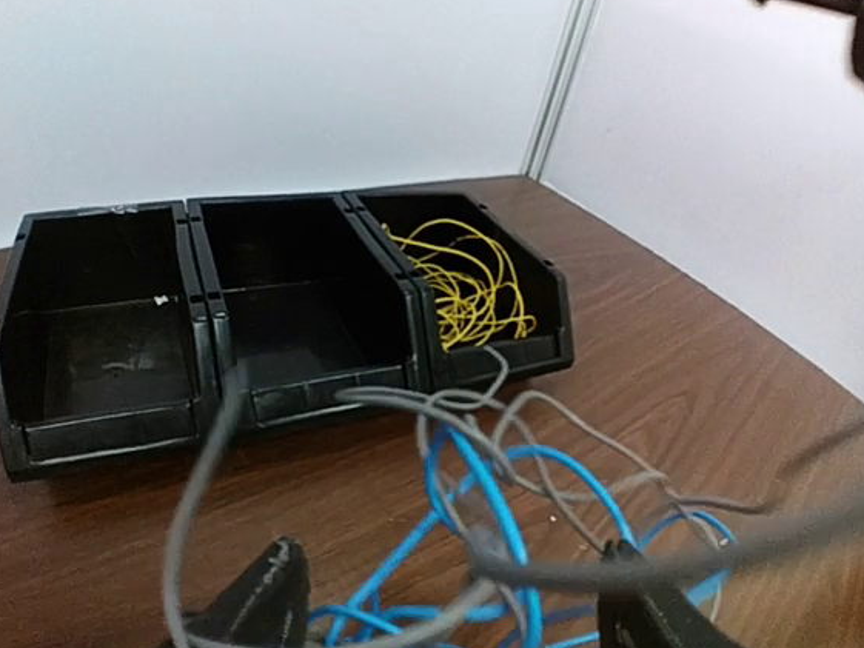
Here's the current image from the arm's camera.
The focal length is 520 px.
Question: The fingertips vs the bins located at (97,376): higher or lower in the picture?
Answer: lower

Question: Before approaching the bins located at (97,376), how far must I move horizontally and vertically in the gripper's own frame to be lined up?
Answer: left: 227 mm; down: 72 mm

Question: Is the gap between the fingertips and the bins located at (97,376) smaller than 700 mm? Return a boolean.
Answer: true

